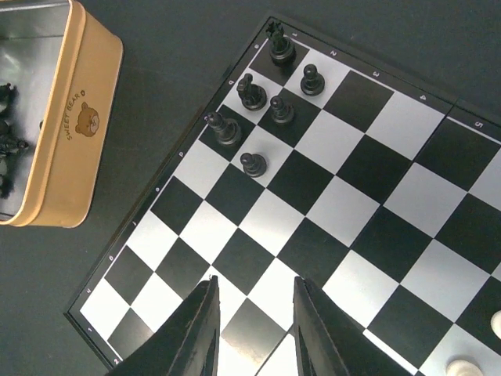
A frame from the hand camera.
(1) What lateral and vertical jog brings the TCP onto the line toward the black pawn at [314, 81] (centimeters)? A rough figure will do. Just the number. Count left and up as positive.
Solution: -4, 5
(2) gripper pushed 8cm where it points... still short of the black pawn at [314, 81]? True or false?
Solution: True
